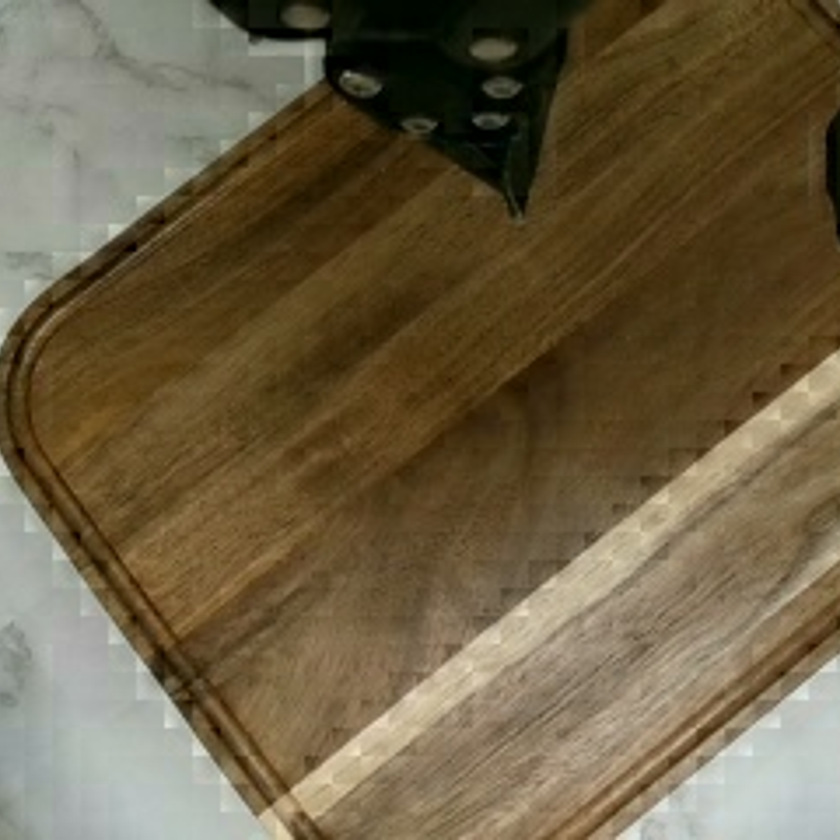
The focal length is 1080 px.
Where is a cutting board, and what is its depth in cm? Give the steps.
Position in the image: (491, 481)
Edge pixels: (325, 87), (785, 692)
Span in the image = sqrt((785 - 325)^2 + (692 - 87)^2) = 760 px
True span: about 31.4 cm
Depth = focal length * true span / span in the image = 1080 * 31.4 / 760 = 44.6 cm
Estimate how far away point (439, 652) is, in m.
0.425
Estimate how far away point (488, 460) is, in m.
0.436
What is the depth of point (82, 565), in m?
0.435
